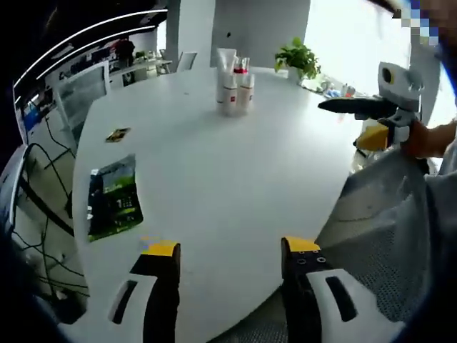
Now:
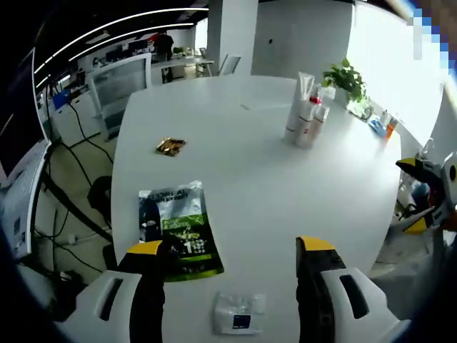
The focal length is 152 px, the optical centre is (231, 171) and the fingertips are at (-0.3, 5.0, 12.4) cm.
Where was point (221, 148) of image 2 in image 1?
[158, 128]
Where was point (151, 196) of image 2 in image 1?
[99, 172]
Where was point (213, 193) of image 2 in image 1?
[147, 164]
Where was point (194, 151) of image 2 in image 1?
[136, 134]
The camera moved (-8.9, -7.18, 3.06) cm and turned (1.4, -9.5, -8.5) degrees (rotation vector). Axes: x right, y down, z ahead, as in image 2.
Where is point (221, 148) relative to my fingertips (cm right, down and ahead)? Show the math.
In image 1: (158, 128)
Lens distortion: too large to triangulate
Depth: about 33.8 cm
Right of the camera = (x - centre x) * depth / focal length = (221 - 231) * 33.8 / 152 = -2.2 cm
Down from the camera = (y - centre y) * depth / focal length = (148 - 171) * 33.8 / 152 = -5.1 cm
Offset = (right, down, depth) - fingertips = (-2.2, -5.1, 33.8) - (-0.3, 5.0, 12.4) = (-1.9, -10.1, 21.4) cm
Is that point where the fingertips would close? no
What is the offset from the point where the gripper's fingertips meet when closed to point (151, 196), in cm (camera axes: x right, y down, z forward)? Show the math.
In image 1: (99, 172)
Lens distortion: too large to triangulate
Depth: about 23.4 cm
Right of the camera: about -13.8 cm
Down from the camera: about 4.2 cm
Offset = (right, down, depth) - fingertips = (-13.8, 4.2, 23.4) - (-0.3, 5.0, 12.4) = (-13.5, -0.8, 11.0) cm
Is that point where the fingertips would close? no
